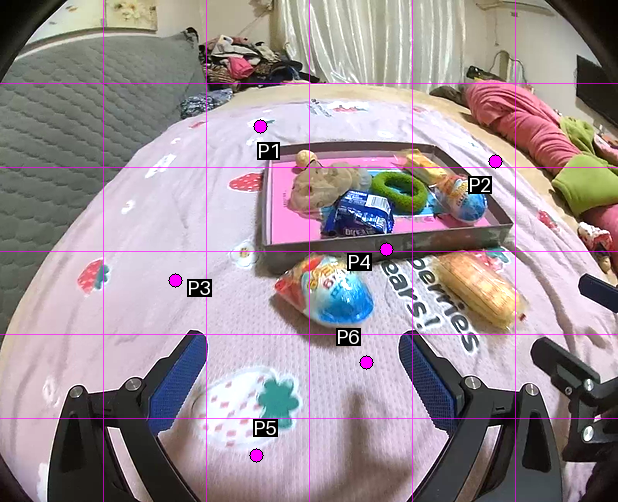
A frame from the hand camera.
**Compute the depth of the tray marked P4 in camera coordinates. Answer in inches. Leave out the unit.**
8.7

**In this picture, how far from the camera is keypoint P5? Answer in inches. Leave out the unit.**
4.5

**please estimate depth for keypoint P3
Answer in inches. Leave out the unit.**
8.4

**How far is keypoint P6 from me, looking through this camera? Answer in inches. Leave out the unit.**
6.3

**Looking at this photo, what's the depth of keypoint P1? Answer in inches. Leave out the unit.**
19.6

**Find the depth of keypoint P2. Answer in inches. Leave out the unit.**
15.4

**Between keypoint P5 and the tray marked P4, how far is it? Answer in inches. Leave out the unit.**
8.1

